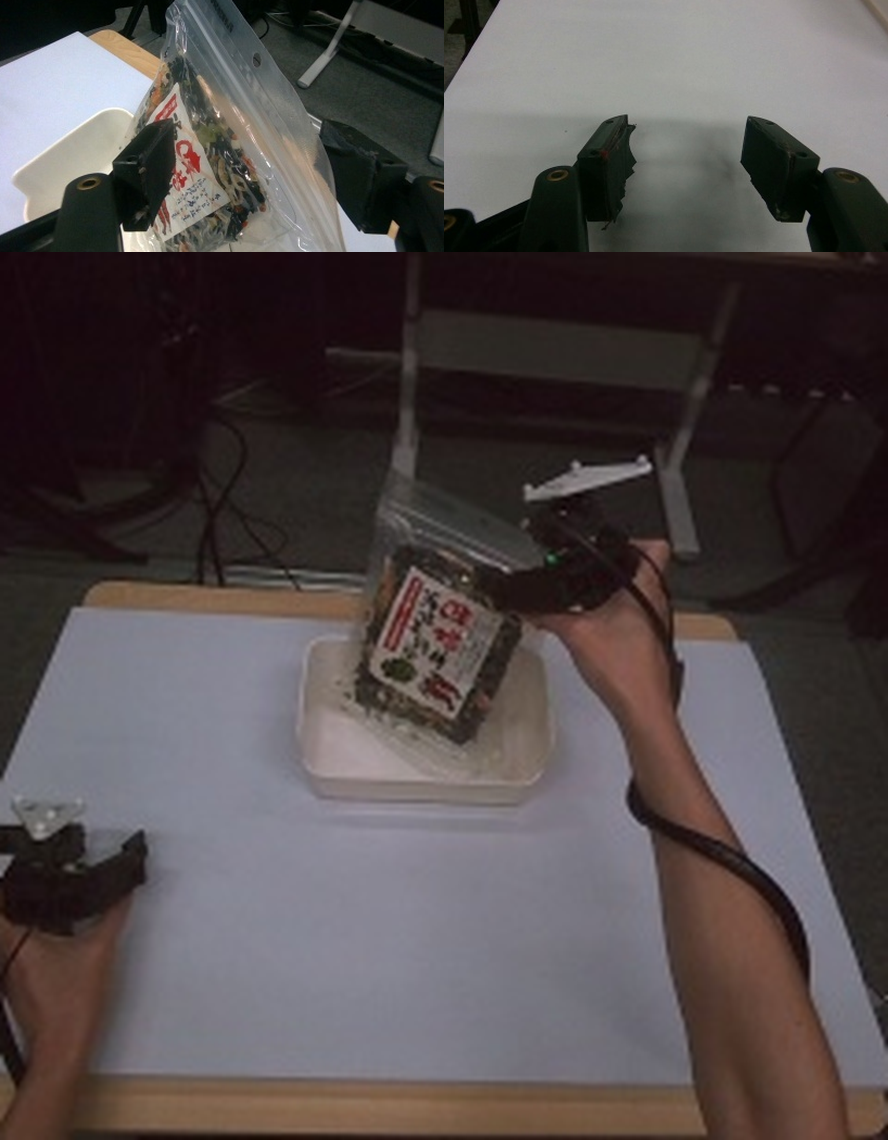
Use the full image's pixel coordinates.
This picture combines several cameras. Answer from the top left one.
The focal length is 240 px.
Pick the farther one: point x=353, y=234 or point x=137, y=80.
point x=137, y=80

how far between point x=303, y=55 and point x=137, y=80
Answer in m.
about 1.34m

What's the camera's distance to point x=303, y=55? Answer in m.
about 1.52m

How much extra depth does point x=340, y=57 have over point x=60, y=30? Answer in m.
about 0.34m

Can you tell how far point x=306, y=86 is from the camera? Answer in m.
about 1.31m

What distance separates point x=151, y=19 from the camera? Answer in m.
about 1.44m

what's the real distance point x=306, y=86 to point x=353, y=234
Answer in m.
about 1.11m

